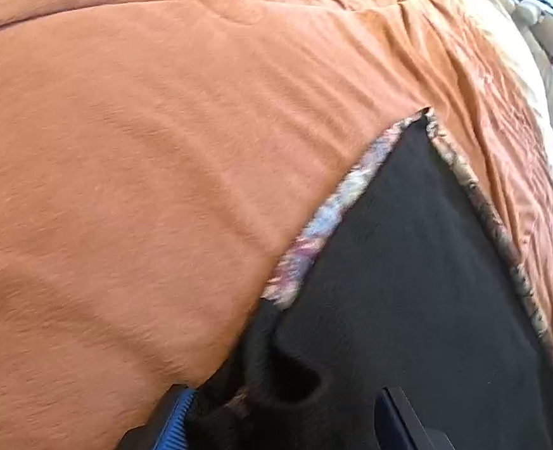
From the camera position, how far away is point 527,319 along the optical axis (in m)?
0.320

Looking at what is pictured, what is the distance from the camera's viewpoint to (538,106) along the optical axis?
829 millimetres

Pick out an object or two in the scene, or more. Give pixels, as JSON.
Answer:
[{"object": "pants", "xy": [280, 391]}]

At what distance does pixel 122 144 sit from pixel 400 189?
0.568ft

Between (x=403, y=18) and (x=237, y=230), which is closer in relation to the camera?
(x=237, y=230)

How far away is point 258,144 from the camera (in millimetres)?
186

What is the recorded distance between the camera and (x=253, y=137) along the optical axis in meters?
0.186

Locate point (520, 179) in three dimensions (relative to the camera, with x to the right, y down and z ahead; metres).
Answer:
(0.360, -0.083, 0.503)

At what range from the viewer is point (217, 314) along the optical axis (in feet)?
0.434

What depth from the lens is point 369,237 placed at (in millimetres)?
202

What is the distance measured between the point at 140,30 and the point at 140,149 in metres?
0.076

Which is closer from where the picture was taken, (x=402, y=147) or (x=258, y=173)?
(x=258, y=173)

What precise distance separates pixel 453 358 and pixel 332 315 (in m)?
0.108

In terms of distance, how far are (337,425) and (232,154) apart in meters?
0.123

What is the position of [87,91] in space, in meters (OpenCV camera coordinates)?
(-0.073, -0.055, 0.136)

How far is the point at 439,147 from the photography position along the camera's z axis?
12.58 inches

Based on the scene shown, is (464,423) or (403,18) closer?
(464,423)

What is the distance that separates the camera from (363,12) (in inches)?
15.04
